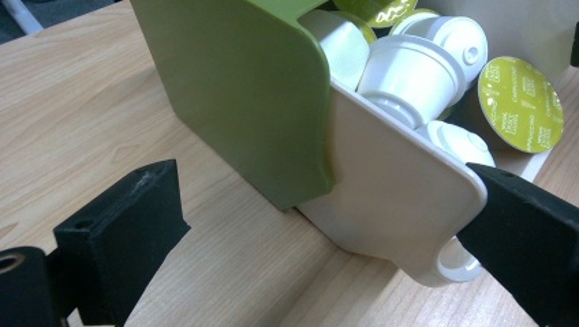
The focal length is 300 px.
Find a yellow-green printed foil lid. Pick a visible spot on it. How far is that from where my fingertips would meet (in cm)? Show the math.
Where the fingertips would meet: at (314, 183), depth ≈ 11.4 cm
Yellow-green printed foil lid: at (518, 94), depth ≈ 15.5 cm
Ahead = object depth - fingertip depth = 15.5 - 11.4 = 4.1 cm
Right of the fingertips ≈ 11.1 cm
Down from the fingertips ≈ -4.4 cm
Straight-line distance = √(ahead² + right² + down²) = √(4.1² + 11.1² + (-4.4)²) = 12.6 cm
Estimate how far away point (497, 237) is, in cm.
7.0
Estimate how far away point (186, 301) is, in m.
0.161
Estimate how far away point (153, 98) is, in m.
0.244
